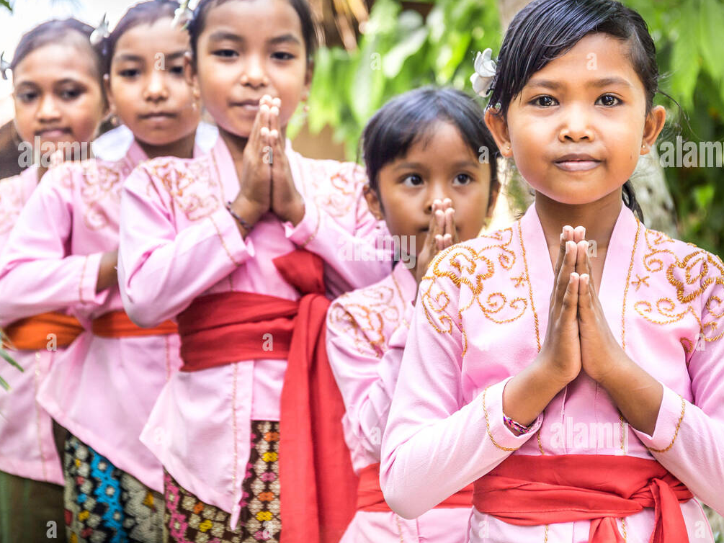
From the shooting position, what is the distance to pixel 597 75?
158 cm

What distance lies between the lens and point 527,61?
1.62 metres

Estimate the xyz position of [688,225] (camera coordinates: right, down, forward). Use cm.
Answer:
(155, -22, 459)

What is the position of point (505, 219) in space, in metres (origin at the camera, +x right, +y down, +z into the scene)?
(0.32, -0.12, 2.16)

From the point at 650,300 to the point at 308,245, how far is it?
2.59 feet

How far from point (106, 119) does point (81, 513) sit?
38.0 inches

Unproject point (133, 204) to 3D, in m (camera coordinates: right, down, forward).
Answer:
(-0.51, -0.15, 2.16)

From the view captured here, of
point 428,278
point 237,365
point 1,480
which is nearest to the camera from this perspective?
point 428,278

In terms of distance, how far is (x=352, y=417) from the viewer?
1.99 metres

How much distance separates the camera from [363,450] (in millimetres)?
1973

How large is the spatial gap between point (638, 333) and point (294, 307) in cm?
82

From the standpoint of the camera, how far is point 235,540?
6.83ft

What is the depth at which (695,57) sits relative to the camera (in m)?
2.90

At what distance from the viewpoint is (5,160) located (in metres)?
2.55

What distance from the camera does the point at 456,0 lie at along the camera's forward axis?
404 cm

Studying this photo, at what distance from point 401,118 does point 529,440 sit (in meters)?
0.81

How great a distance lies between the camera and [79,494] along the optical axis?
2.32 meters

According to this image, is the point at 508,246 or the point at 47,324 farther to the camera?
the point at 47,324

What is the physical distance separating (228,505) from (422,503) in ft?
2.09

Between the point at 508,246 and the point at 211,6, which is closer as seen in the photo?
the point at 508,246

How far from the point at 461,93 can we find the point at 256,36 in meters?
0.47

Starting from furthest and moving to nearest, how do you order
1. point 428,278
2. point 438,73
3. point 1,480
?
1. point 438,73
2. point 1,480
3. point 428,278

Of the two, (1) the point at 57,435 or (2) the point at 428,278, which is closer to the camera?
(2) the point at 428,278
